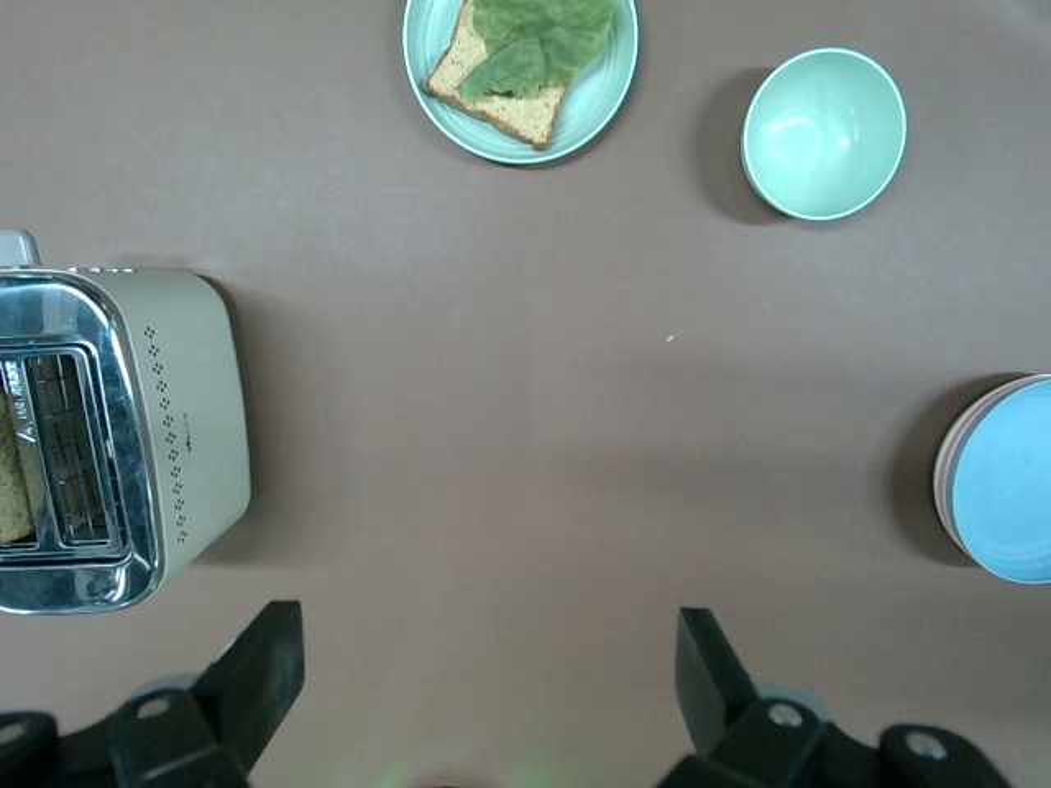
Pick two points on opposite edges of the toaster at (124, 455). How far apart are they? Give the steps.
Real size ≈ 25.7 cm
Edge pixels: (124, 268), (124, 606)
Size in pixels = 606 - 268 = 338 px
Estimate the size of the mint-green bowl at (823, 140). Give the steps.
Real size ≈ 13.6 cm
Edge pixels: (824, 48), (824, 219)
Size in pixels = 219 - 48 = 171 px
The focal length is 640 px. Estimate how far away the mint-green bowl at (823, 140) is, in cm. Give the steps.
Distance = focal length * real size / size in pixels = 640 * 13.6 / 171 = 50.9 cm
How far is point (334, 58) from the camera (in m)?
0.556
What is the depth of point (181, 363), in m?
0.495
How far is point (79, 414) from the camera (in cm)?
45.9
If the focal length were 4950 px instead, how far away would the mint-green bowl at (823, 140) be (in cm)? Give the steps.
Distance = focal length * real size / size in pixels = 4950 * 13.6 / 171 = 393.7 cm
